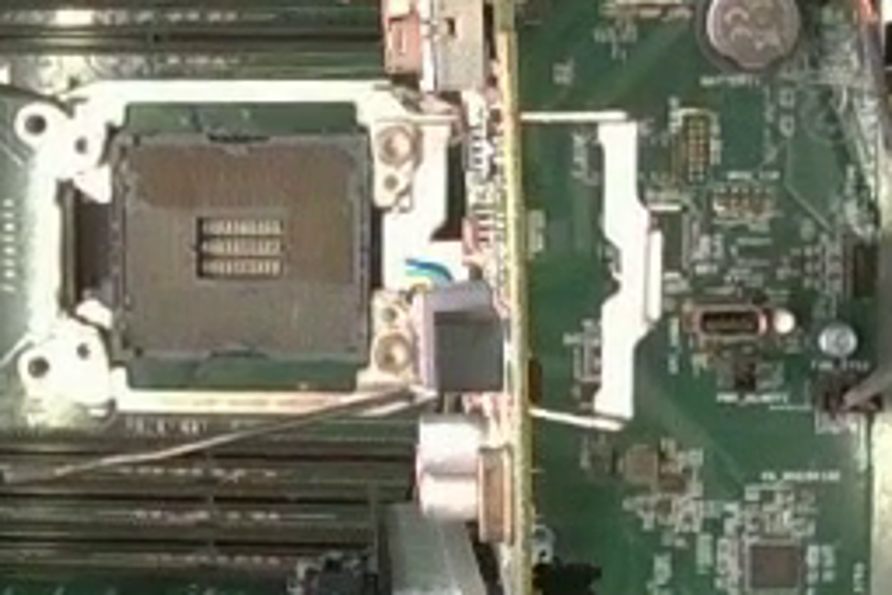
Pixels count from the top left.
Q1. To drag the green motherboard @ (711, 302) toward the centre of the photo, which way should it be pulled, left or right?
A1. left

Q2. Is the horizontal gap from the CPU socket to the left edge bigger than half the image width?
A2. no

